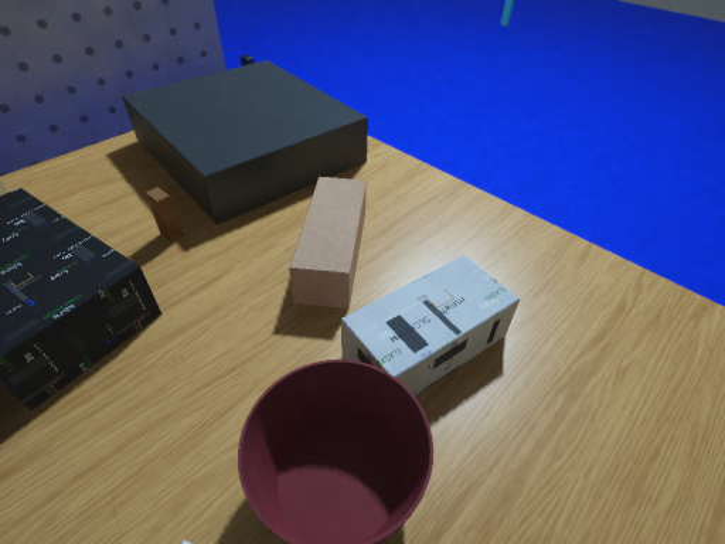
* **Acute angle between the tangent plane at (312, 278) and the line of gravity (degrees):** 1
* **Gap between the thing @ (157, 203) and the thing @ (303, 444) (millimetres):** 238
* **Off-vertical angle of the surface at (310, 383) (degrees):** 11
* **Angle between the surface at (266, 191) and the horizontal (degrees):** 90
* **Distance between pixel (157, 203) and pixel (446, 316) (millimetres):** 285
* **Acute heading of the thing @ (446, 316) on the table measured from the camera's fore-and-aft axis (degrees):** 54
